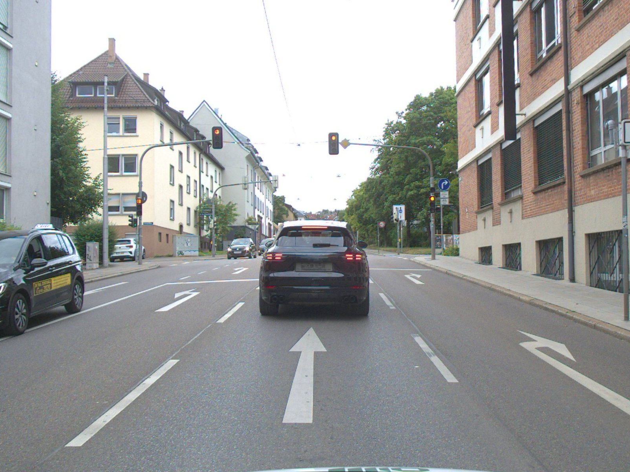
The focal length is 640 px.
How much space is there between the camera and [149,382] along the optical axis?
651 centimetres

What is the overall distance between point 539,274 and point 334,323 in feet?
36.6

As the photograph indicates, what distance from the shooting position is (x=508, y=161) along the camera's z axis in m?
23.7

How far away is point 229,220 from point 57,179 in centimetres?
3422

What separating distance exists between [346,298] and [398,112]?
4933 cm

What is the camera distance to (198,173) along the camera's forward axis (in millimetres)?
66256

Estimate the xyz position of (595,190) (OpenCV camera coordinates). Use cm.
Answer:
(703, -109, 1563)

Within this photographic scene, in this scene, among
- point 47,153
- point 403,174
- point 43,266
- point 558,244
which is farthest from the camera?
point 403,174

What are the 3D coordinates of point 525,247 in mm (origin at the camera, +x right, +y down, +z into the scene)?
(7097, 368, 21096)

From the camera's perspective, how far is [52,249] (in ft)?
40.2

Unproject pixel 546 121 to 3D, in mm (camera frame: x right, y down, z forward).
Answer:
(7193, -3398, 19425)

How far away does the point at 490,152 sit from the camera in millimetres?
26018

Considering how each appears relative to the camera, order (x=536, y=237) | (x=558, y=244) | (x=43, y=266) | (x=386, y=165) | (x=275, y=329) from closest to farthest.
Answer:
(x=275, y=329) < (x=43, y=266) < (x=558, y=244) < (x=536, y=237) < (x=386, y=165)

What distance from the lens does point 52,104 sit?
107 feet

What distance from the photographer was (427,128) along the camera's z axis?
2229 inches

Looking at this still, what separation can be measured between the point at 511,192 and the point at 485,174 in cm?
338

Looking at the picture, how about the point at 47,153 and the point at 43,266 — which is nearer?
the point at 43,266

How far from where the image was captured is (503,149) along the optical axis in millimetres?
24124

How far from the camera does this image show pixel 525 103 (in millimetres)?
20979

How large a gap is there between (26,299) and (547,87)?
603 inches

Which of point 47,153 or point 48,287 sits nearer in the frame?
point 48,287

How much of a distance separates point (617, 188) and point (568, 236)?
3.12 m

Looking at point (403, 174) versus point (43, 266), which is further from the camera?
point (403, 174)
